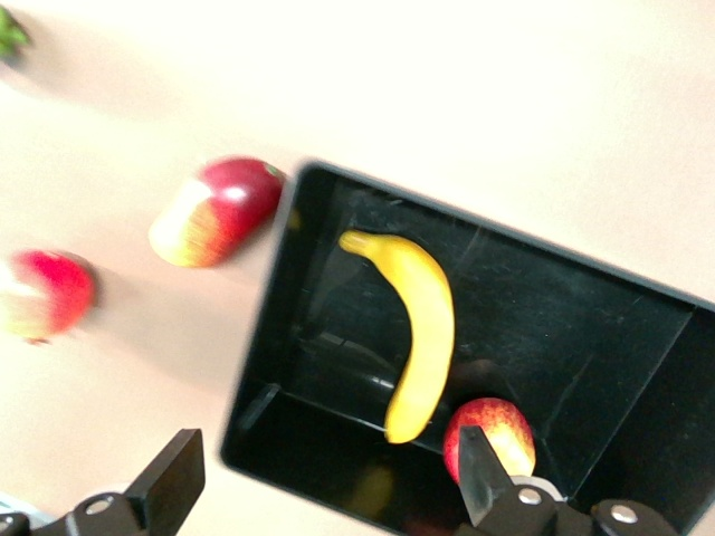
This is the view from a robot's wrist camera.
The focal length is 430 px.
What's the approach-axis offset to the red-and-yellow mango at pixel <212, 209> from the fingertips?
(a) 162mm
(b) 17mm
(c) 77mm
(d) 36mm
a
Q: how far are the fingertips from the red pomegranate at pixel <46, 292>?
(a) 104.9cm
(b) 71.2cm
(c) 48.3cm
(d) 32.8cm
d
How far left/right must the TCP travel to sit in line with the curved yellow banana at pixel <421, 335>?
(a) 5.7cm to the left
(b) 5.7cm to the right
b
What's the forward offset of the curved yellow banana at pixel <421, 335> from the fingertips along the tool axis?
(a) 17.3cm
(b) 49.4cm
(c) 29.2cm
a
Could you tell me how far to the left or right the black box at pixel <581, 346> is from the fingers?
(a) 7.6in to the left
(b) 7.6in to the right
b
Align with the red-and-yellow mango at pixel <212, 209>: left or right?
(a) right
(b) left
b
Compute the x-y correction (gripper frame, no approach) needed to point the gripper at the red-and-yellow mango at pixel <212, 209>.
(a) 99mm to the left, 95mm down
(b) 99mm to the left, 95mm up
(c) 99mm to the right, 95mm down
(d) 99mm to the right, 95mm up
b
